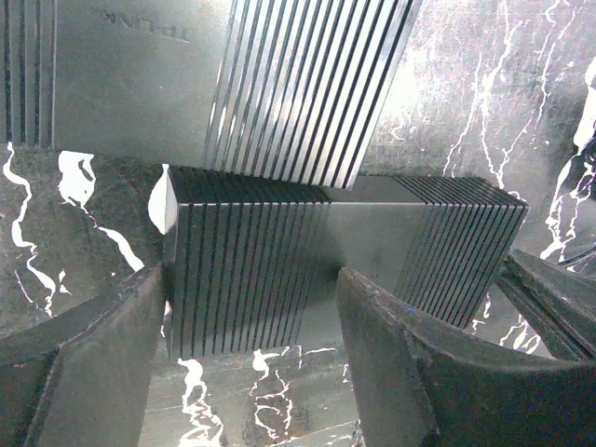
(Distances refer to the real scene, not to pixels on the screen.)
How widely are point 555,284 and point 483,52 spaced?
0.342 ft

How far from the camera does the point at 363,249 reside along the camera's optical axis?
14.7cm

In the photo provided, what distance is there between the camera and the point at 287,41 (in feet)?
0.344

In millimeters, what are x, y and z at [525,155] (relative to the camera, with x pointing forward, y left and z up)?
(194, -103, 31)

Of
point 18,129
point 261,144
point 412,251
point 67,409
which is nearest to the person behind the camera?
point 67,409

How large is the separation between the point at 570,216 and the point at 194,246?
0.206 metres

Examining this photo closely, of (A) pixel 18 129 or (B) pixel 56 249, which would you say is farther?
(B) pixel 56 249

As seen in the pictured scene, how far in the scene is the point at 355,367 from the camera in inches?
4.94

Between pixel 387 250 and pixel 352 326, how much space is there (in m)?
0.035

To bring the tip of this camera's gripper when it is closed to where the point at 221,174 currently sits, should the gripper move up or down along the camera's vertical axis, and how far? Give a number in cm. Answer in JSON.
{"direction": "up", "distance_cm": 3.5}

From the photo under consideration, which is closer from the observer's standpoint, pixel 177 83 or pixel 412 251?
pixel 177 83

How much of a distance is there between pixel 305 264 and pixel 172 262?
0.149ft

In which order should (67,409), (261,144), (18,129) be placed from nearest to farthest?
(67,409), (18,129), (261,144)

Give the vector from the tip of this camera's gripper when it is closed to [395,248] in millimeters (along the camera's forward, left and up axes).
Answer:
(4, -53, 10)

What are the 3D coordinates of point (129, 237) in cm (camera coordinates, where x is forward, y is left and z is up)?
(14.2, 6.2, -0.5)

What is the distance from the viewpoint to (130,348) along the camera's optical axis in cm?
10.2

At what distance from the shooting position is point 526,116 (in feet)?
0.598

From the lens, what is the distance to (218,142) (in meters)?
0.110

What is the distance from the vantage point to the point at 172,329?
0.136 meters

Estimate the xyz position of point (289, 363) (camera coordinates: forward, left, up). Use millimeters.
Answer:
(206, 5, -72)

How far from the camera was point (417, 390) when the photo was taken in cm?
7.8

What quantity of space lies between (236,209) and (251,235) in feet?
0.036

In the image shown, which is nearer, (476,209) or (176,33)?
(176,33)

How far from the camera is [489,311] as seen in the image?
0.247 meters

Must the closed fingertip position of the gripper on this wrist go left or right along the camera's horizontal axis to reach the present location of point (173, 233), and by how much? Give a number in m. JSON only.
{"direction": "left", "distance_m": 0.022}

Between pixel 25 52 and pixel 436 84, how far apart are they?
136mm

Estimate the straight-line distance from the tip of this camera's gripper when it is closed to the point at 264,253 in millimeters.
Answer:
19
